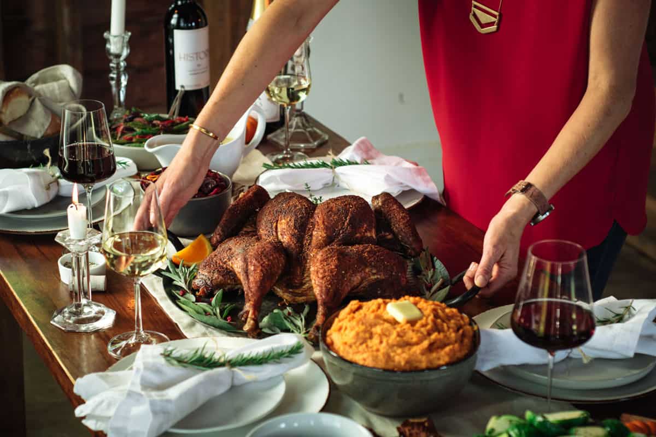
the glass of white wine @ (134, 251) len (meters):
0.2
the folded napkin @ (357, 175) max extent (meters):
0.3
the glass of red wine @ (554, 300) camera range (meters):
1.4
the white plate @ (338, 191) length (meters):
0.3
